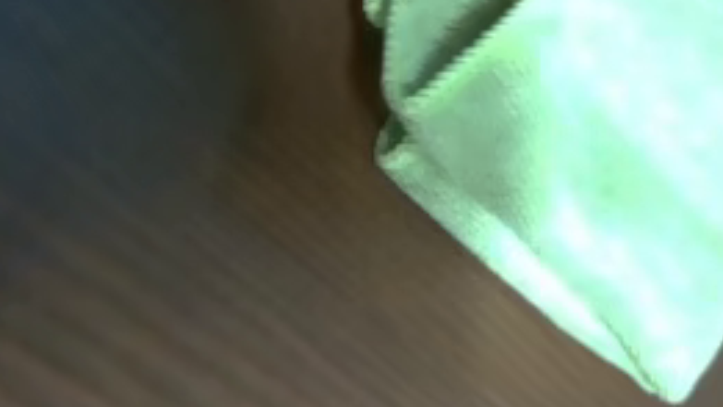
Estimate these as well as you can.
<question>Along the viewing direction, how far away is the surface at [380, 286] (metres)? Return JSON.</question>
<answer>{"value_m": 0.225}</answer>
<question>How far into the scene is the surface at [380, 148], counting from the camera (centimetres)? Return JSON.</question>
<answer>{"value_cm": 22.2}</answer>
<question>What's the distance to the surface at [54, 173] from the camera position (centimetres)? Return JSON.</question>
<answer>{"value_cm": 17.7}</answer>
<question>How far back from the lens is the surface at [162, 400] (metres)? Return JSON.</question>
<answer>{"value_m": 0.189}</answer>
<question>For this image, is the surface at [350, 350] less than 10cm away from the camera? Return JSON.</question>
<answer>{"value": false}</answer>
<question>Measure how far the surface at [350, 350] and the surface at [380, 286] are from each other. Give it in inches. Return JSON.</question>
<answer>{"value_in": 0.7}</answer>
